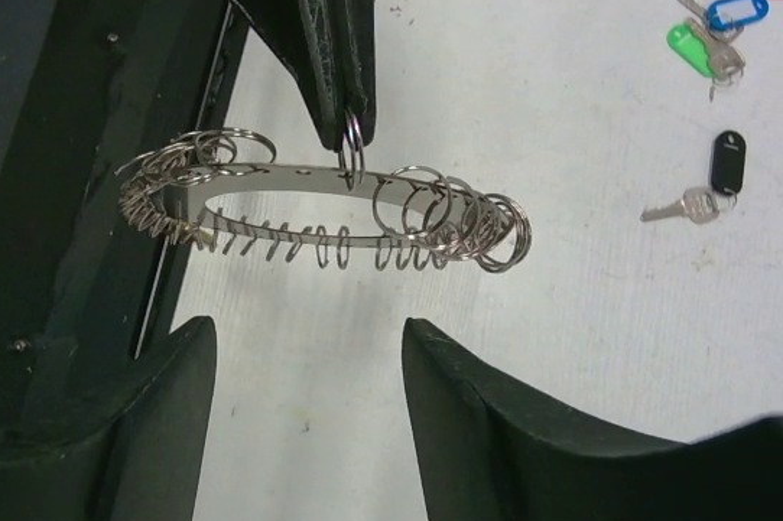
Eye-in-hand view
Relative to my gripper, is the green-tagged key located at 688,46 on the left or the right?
Right.
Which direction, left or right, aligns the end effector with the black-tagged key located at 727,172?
Right.
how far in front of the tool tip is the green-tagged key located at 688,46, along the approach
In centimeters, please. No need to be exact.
31 centimetres.
